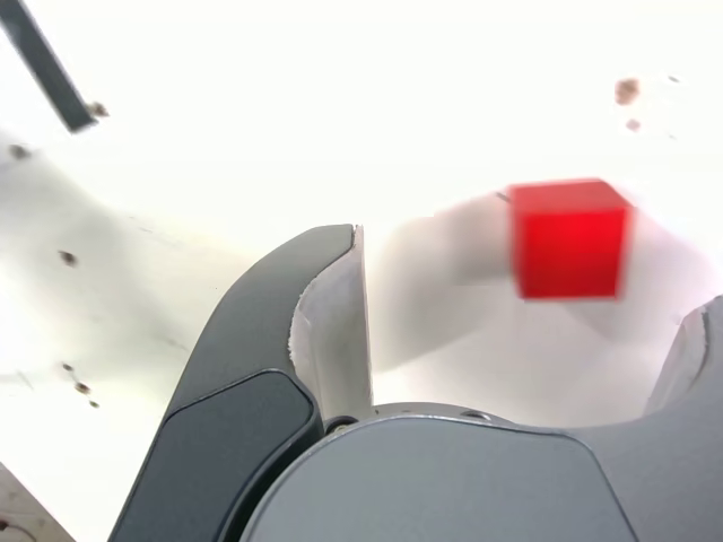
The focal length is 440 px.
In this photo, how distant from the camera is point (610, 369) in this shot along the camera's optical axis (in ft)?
0.789

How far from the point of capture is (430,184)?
213 mm

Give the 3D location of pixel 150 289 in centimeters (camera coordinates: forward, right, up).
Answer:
(28.0, -13.2, -1.1)

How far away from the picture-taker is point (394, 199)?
22.0 cm

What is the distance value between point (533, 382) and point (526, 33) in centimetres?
18.1

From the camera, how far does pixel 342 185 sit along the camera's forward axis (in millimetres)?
223

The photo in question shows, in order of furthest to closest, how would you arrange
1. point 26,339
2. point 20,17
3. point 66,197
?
1. point 26,339
2. point 66,197
3. point 20,17

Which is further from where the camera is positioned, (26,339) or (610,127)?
(26,339)

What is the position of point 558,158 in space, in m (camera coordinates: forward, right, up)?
(0.197, 0.090, 0.051)

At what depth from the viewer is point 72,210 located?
263 millimetres

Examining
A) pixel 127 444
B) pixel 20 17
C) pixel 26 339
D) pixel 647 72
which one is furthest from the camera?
pixel 127 444

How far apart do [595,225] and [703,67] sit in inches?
2.99

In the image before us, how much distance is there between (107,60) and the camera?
216mm

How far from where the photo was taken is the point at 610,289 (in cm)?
17.9

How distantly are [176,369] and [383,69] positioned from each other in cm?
23.9

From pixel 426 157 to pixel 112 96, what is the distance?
6.44 inches

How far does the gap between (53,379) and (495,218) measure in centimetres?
34.9

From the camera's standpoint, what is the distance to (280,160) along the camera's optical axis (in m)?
0.223

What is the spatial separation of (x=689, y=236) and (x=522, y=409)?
0.130 metres

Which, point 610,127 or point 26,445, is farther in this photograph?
point 26,445

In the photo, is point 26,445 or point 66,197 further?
point 26,445

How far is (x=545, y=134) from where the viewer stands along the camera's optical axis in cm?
19.3

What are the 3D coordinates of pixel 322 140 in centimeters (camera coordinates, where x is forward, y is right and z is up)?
(21.4, -1.7, 6.4)
